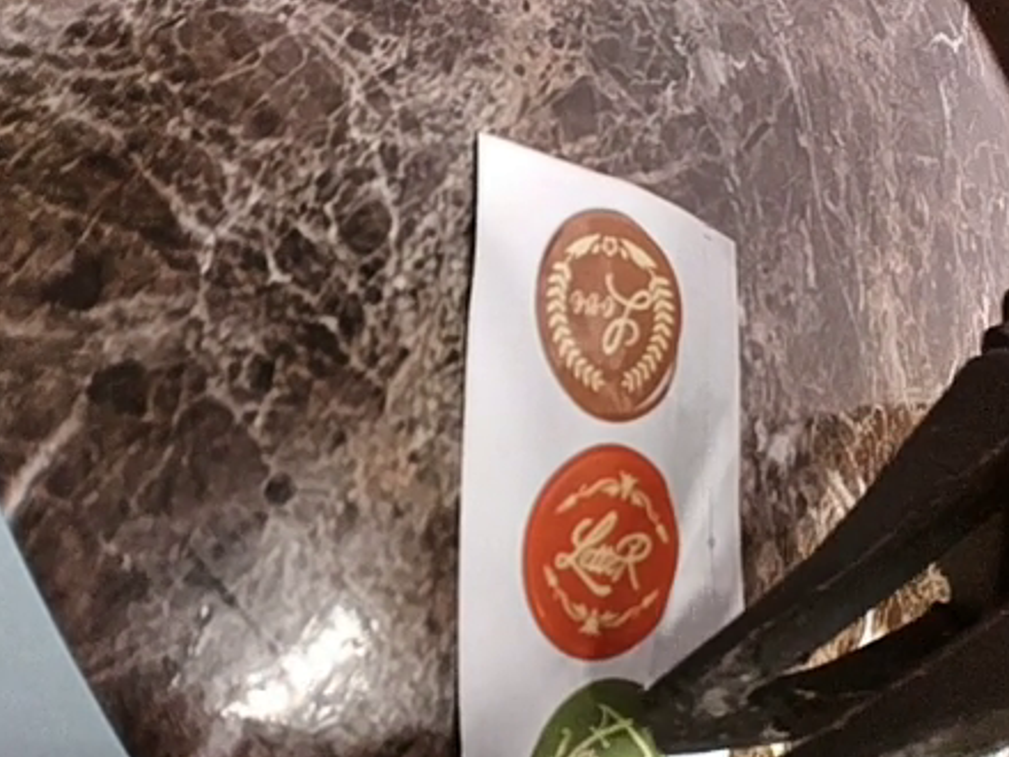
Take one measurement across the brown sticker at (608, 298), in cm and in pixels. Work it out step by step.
Actual span ≈ 3.3 cm
Opposite edges: (608, 212), (608, 418)
Span in pixels = 418 - 212 = 206 px
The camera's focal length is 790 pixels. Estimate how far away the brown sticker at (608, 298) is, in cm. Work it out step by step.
Distance from the camera = focal length * actual span / span in pixels = 790 * 3.3 / 206 = 12.7 cm
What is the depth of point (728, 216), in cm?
14.7
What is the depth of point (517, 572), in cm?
10.6
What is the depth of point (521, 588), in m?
0.106
